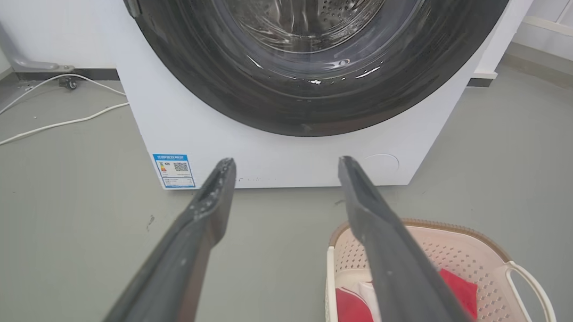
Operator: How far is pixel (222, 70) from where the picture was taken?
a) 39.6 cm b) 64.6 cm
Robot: a
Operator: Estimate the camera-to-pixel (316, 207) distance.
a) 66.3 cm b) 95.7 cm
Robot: a
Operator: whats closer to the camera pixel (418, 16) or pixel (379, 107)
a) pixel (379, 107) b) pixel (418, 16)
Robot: b
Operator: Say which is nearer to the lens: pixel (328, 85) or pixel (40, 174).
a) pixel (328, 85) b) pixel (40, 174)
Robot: a
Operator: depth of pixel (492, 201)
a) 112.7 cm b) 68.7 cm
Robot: b
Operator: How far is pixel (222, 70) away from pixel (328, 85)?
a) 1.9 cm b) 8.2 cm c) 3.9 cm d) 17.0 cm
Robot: d
